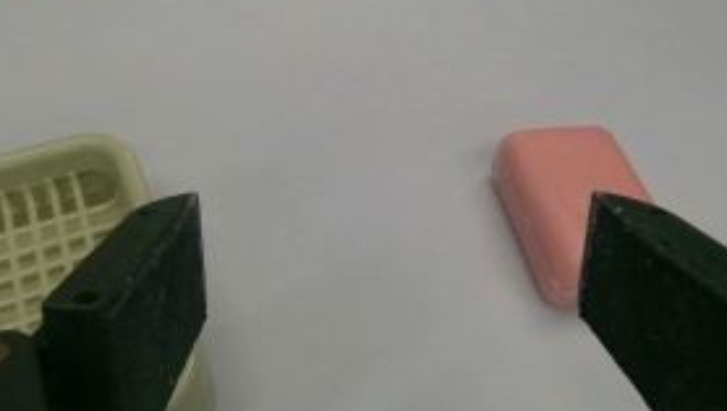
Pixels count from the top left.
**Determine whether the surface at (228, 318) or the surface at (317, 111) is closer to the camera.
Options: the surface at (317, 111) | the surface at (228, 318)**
the surface at (228, 318)

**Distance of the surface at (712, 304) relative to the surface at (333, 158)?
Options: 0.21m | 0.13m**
0.21m

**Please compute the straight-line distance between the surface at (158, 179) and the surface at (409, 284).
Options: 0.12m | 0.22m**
0.12m

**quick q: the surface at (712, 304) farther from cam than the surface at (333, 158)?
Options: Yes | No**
No

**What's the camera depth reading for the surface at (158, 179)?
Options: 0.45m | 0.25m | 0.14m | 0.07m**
0.25m

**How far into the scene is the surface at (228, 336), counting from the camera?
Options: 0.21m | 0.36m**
0.21m

